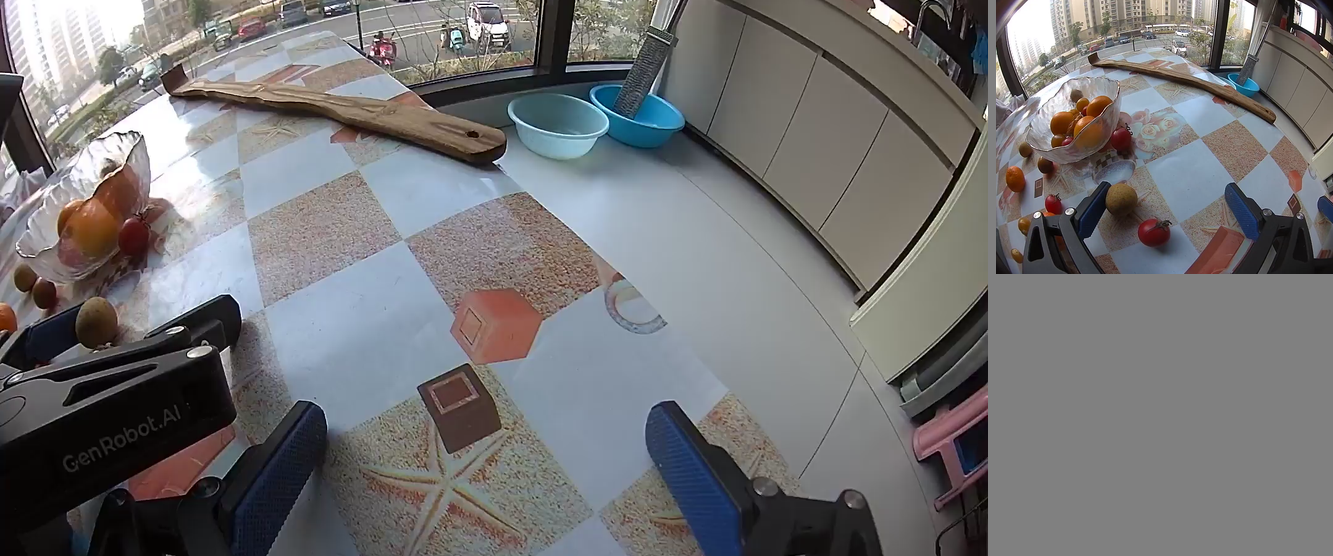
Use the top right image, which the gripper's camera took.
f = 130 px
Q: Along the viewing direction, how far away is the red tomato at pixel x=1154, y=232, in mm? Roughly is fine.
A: 72
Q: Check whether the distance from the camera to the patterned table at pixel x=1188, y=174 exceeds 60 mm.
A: yes
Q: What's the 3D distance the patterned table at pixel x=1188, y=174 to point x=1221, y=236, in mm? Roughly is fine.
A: 65
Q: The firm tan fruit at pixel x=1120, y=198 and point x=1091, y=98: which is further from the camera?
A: point x=1091, y=98
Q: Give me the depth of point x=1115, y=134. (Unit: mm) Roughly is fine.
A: 127
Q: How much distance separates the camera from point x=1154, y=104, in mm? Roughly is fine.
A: 183
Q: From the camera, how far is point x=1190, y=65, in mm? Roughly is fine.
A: 268
